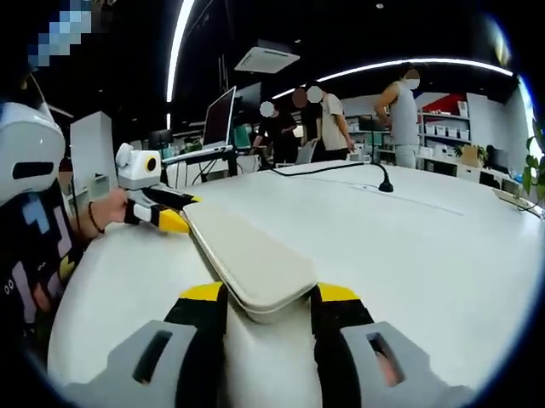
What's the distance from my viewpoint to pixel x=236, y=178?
64.1 cm.
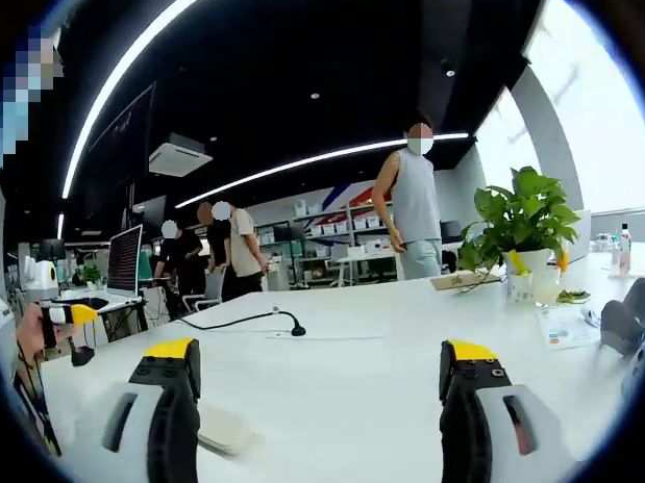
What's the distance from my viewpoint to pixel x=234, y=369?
34.8 cm.
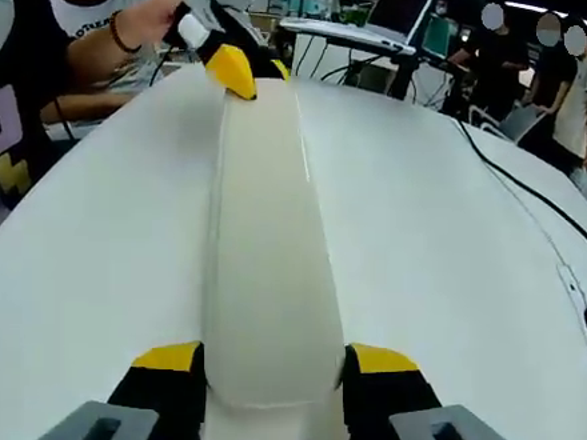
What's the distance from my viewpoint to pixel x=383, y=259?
18.9 cm.
